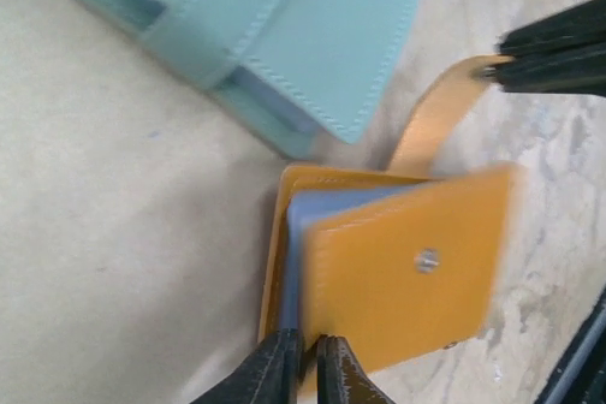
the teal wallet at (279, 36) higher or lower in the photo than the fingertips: higher
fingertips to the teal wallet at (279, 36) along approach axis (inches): 2.3
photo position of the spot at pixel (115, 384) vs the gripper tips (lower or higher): lower
